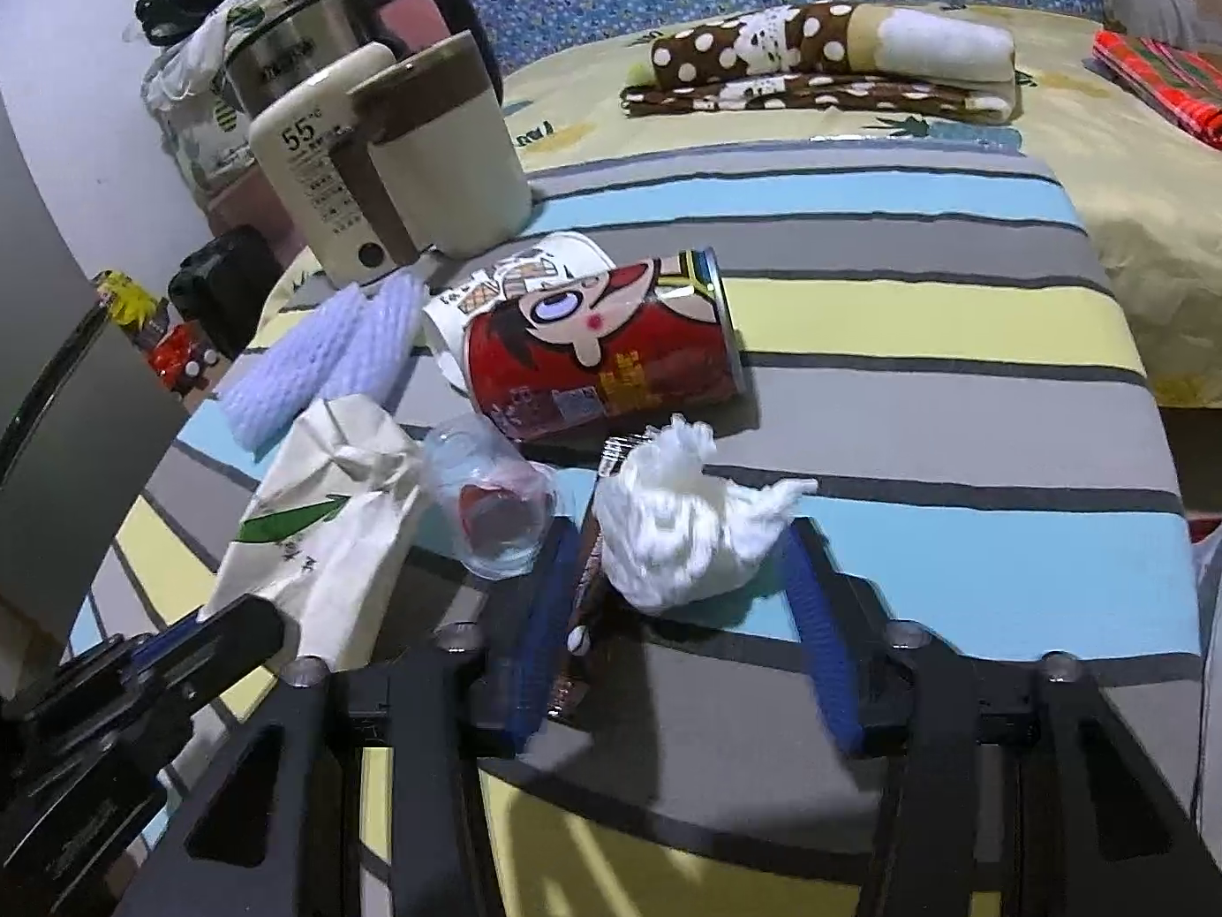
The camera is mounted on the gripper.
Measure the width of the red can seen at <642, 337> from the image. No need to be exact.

0.05 meters.

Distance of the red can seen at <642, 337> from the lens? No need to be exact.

0.17 meters.

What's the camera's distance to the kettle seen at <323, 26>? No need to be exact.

0.26 meters.

